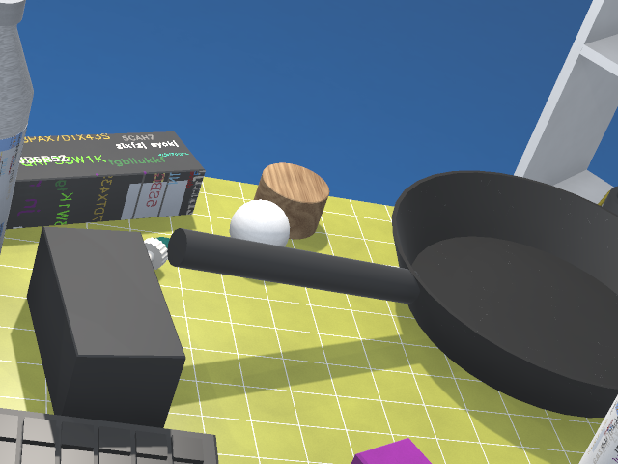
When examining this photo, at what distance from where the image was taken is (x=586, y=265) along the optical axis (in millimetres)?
959

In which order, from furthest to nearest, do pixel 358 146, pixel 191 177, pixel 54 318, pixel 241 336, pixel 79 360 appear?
pixel 358 146 > pixel 191 177 > pixel 241 336 > pixel 54 318 > pixel 79 360

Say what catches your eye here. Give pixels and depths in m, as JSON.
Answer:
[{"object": "cylinder", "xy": [294, 195], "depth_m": 0.868}, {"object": "pan", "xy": [485, 271], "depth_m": 0.916}]

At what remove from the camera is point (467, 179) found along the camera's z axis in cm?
94.3

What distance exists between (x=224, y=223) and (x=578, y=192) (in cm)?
147.0

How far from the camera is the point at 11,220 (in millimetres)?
790

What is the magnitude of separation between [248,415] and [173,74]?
7.225 feet

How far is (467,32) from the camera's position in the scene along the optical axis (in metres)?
3.603

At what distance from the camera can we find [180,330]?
0.763m

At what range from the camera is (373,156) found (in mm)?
2824

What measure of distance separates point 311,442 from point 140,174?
218mm

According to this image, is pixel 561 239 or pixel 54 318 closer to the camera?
pixel 54 318

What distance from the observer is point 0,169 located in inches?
26.98

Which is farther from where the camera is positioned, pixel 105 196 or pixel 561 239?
pixel 561 239

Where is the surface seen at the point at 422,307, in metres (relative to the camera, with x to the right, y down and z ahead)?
(0.073, 0.049, 0.817)

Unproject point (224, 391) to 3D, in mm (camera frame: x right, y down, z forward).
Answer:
(-48, 91, 729)

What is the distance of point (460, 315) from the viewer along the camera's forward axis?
0.859 metres

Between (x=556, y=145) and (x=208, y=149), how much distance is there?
799mm
